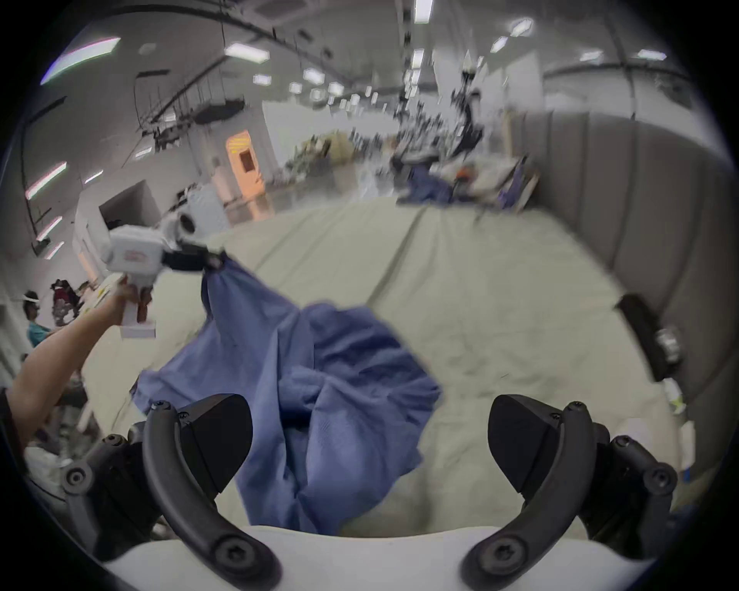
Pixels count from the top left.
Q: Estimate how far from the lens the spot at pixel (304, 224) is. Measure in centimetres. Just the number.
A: 78.9
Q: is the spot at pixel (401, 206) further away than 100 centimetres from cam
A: No.
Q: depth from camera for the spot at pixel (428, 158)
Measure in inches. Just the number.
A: 129.3
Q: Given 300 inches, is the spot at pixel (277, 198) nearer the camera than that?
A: Yes.
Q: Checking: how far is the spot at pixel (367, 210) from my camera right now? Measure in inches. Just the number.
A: 29.9
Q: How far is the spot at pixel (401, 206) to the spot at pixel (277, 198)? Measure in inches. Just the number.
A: 187.7
